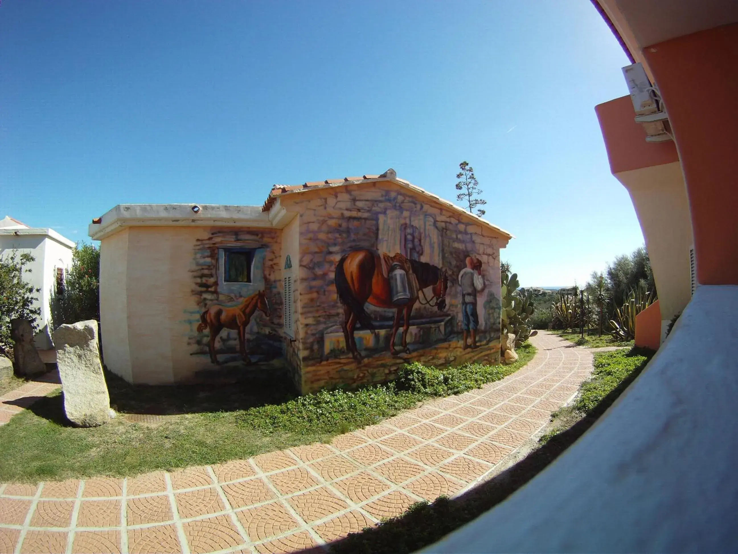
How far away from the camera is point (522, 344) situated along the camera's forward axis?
12.8m

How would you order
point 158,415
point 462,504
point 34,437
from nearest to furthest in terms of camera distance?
point 462,504 < point 34,437 < point 158,415

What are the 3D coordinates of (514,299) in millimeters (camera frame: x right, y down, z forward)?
(5035, 781, 12102)

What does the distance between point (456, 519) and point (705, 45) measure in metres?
4.11

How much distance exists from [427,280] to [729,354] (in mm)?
6758

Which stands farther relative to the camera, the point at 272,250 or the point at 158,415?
the point at 272,250

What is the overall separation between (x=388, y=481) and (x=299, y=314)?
3.43 meters

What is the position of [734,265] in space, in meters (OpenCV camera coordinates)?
(2.40, -0.08, 2.31)

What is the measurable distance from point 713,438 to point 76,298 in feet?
53.4

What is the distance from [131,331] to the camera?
299 inches

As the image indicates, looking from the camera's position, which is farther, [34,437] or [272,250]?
[272,250]

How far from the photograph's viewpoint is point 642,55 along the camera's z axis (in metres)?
2.61

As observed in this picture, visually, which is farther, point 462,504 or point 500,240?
point 500,240

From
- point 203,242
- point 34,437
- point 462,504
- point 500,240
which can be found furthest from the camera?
point 500,240

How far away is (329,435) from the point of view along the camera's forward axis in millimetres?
5207

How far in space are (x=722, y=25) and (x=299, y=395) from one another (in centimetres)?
694

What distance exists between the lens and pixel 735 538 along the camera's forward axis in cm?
68

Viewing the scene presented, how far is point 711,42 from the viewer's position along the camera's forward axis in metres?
2.40

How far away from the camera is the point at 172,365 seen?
7645 mm

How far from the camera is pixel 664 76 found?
2.57 m

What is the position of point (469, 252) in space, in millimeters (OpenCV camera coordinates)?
(2520, -602, 8781)

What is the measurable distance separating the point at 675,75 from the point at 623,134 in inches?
238

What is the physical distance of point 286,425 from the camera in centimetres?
551
